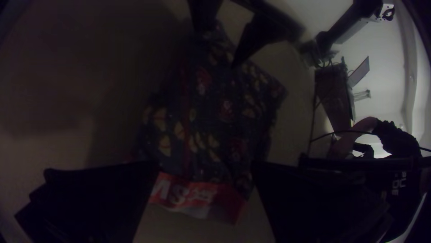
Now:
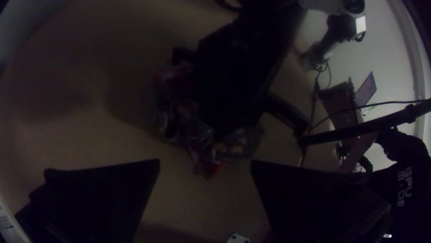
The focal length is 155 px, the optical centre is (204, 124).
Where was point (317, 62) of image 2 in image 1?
[319, 57]
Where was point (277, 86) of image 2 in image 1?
[280, 109]
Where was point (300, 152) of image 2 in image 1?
hidden
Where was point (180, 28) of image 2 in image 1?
[139, 55]
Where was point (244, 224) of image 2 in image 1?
out of view
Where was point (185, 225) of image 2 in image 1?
out of view
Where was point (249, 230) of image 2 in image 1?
out of view
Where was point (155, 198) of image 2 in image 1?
out of view
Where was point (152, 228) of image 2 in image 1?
out of view
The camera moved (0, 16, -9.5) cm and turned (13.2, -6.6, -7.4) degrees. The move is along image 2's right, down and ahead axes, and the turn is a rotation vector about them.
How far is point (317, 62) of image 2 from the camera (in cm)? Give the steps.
Match in image 1: (319, 57)
Lens distortion: too large to triangulate
Depth by eye ≈ 43.4 cm
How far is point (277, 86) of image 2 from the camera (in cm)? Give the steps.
Match in image 1: (280, 109)
Lens distortion: too large to triangulate
Depth by eye ≈ 37.6 cm
